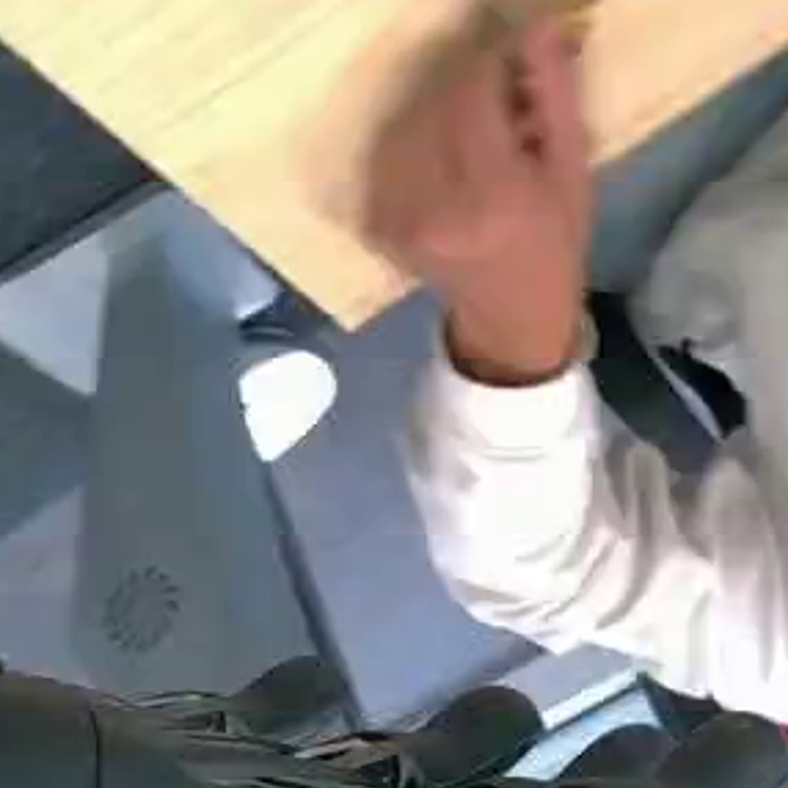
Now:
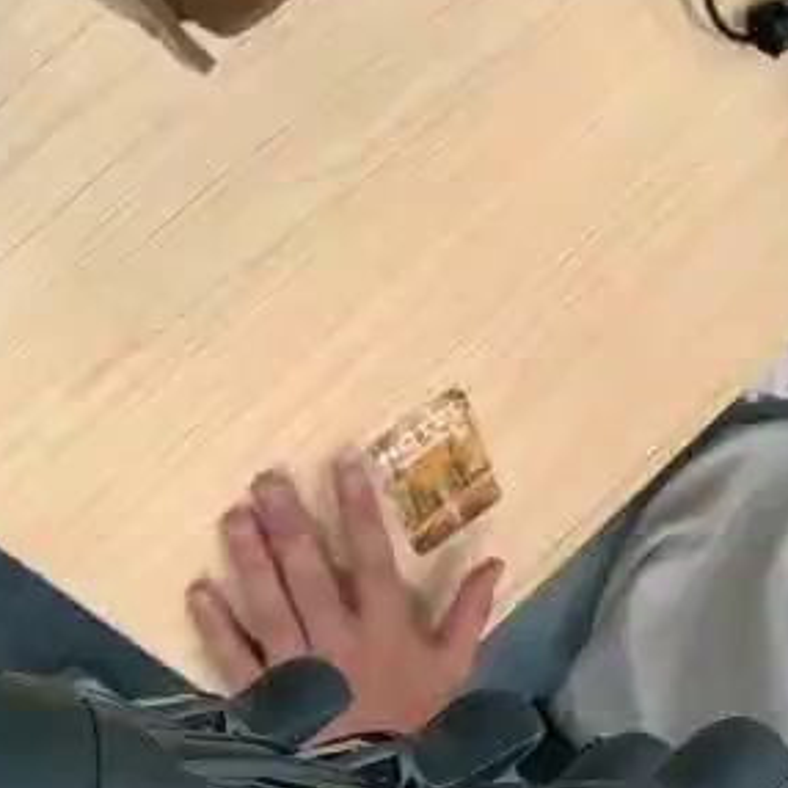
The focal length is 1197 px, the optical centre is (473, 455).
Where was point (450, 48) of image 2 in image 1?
out of view
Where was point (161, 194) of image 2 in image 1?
out of view
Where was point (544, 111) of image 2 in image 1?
out of view
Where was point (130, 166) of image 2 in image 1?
out of view
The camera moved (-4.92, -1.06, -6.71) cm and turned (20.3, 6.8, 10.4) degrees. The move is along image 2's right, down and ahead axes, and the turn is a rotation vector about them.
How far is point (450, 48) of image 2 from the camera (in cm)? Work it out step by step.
Same point in image 1: out of view, so can't triangulate
Estimated depth ≈ 45.9 cm
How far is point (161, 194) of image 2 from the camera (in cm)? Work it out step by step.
Same point in image 1: out of view, so can't triangulate
Estimated depth ≈ 42.1 cm
